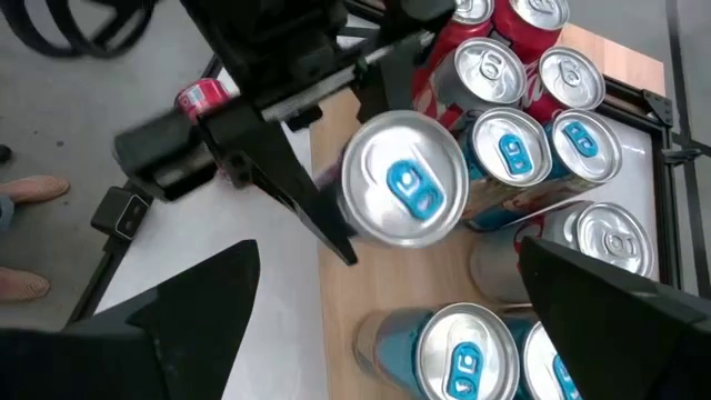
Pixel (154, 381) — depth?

5.8 cm.

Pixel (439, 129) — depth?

13.9 cm.

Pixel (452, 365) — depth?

16.2 cm.

